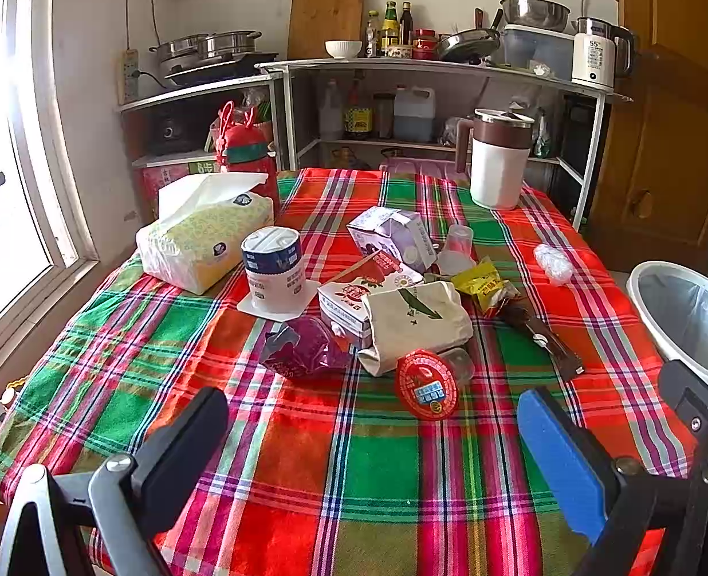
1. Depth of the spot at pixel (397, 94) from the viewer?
Around 46.5 in.
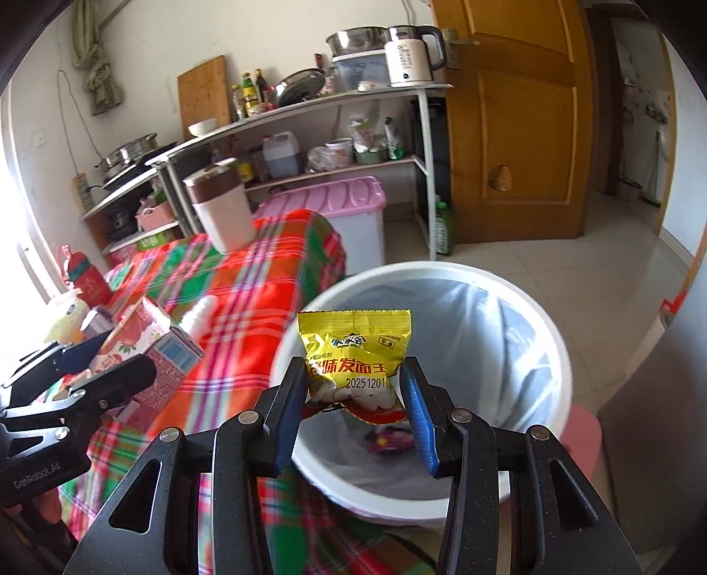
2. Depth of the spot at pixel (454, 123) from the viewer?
Around 33.2 in.
